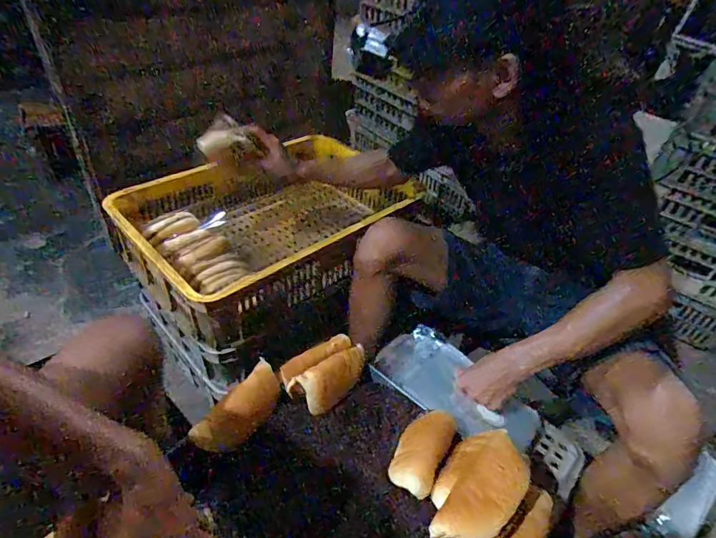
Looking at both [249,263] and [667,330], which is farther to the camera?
[667,330]

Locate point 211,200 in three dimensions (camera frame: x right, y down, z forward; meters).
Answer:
(-0.363, -0.169, 1.085)

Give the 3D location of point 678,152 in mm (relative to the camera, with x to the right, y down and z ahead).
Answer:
(837, -305, 1147)

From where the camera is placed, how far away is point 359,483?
2.155 ft

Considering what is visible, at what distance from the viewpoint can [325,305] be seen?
96.9 cm

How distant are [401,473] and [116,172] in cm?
92.6

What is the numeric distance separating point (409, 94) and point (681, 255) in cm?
88.1

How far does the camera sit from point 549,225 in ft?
2.948

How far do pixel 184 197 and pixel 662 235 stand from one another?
1.289 metres

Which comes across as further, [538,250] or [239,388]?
[538,250]

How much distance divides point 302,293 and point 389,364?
230mm

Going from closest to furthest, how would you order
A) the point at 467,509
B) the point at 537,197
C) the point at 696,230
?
the point at 467,509 → the point at 537,197 → the point at 696,230

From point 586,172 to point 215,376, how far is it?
0.837 m

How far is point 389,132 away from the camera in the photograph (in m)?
1.241

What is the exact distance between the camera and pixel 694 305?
1.239 metres

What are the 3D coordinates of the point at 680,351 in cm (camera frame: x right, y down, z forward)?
(96.1, 24.6, 130.8)

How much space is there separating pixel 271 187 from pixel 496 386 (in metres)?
0.724

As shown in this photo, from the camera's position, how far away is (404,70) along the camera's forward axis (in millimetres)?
1074

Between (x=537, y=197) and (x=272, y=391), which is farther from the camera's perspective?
(x=537, y=197)

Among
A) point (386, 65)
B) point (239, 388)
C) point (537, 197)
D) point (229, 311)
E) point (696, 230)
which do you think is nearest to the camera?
point (239, 388)

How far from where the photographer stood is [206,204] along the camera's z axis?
1091 millimetres

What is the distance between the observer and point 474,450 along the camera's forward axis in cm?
64.2

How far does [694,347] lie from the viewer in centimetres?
129.6
